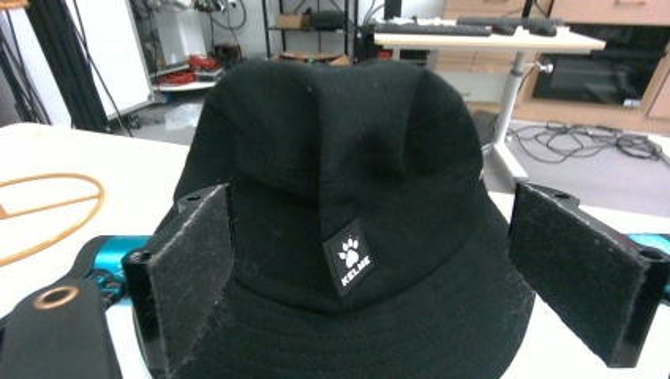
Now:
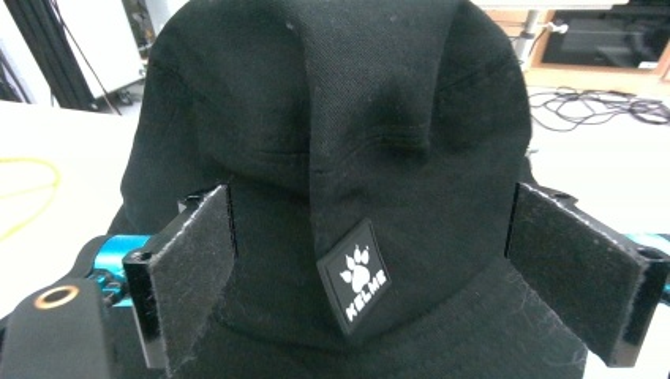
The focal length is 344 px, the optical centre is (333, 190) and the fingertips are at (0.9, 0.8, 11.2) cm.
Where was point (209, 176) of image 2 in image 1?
[244, 188]
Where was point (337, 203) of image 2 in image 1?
[337, 204]
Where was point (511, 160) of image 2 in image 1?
[467, 182]
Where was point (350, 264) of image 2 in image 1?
[344, 248]
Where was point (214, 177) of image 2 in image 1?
[247, 189]
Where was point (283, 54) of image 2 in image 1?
[303, 106]
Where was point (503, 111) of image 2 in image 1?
[459, 145]
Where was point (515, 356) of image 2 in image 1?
[467, 326]
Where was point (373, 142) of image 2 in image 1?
[363, 165]
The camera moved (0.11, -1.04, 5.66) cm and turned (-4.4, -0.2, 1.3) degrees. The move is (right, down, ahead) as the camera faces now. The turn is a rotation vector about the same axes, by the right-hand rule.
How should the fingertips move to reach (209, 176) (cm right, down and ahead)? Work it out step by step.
Same point in image 1: (244, 188)
Lens distortion: small
With the camera's turn undone = (244, 188) rotated by (4.4, 0.2, -1.3) degrees = (245, 164)
Shift in x = 245 − 209 = 36 px
Pixels from centre = 245 − 333 = -88 px
Depth = (focal length × move right − pixels from centre × move ahead) / shift = (344 × 0.11 − (-88) × 5.66) / 36 = (37.84 − (-498.08)) / 36 = 535.92 / 36 = 14.9 cm
Right of the camera = (x − centre x) × depth / focal length = (209 − 333) × 14.9 / 344 = -5.4 cm
Down from the camera = (y − centre y) × depth / focal length = (176 − 190) × 14.9 / 344 = -0.6 cm
From the fingertips = (right, down, depth) − fingertips = (-5.4, -0.6, 14.9) − (0.9, 0.8, 11.2) = (-6.3, -1.4, 3.7) cm
Between the fingers? no
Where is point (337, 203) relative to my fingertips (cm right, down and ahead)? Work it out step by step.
Same point in image 1: (337, 204)
Lens distortion: small
With the camera's turn undone = (337, 204) rotated by (4.4, 0.2, -1.3) degrees = (338, 177)
Shift in y = 177 − 203 = -26 px
Pixels from centre = 177 − 190 = -13 px
Depth = (focal length × move down − pixels from centre × move ahead) / shift = (344 × (-1.04) − (-13) × 5.66) / (-26) = (-357.76 − (-73.58)) / (-26) = -284.18 / (-26) = 10.9 cm
Right of the camera = (x − centre x) × depth / focal length = (337 − 333) × 10.9 / 344 = 0.1 cm
Down from the camera = (y − centre y) × depth / focal length = (203 − 190) × 10.9 / 344 = 0.4 cm
From the fingertips = (right, down, depth) − fingertips = (0.1, 0.4, 10.9) − (0.9, 0.8, 11.2) = (-0.8, -0.4, -0.3) cm
Between the fingers? yes
